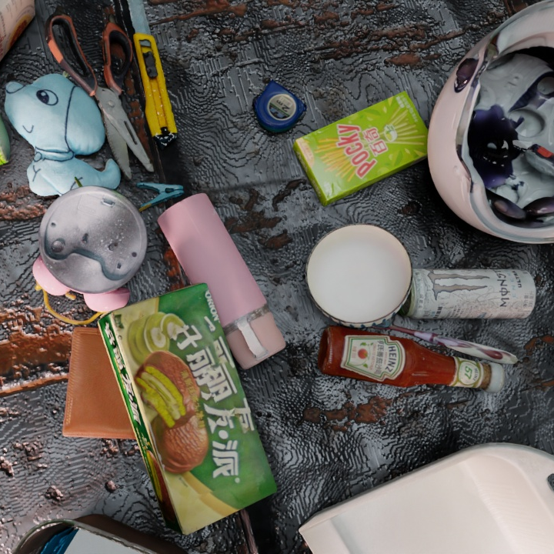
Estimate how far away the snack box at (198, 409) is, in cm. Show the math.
Edges: (150, 297), (227, 516)
Actual span across the view: about 24.5 cm
Span in pixels = sqrt((227 - 150)^2 + (516 - 297)^2) = 232 px
Focal length: about 710 px
Depth = focal length * actual span / span in pixels = 710 * 24.5 / 232 = 75.0 cm
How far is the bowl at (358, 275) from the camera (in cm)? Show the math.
Edges: (306, 275), (412, 275)
Actual span across the view: about 12.1 cm
Span in pixels = 412 - 306 = 106 px
Depth = focal length * actual span / span in pixels = 710 * 12.1 / 106 = 81.0 cm
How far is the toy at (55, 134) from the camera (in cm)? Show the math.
Edges: (40, 76), (76, 187)
Actual span across the view: about 13.6 cm
Span in pixels = sqrt((76 - 40)^2 + (187 - 76)^2) = 117 px
Depth = focal length * actual span / span in pixels = 710 * 13.6 / 117 = 82.5 cm
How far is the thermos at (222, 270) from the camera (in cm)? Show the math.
Edges: (177, 201), (266, 359)
Actual span across the view: about 20.1 cm
Span in pixels = sqrt((266 - 177)^2 + (359 - 201)^2) = 181 px
Depth = focal length * actual span / span in pixels = 710 * 20.1 / 181 = 78.8 cm
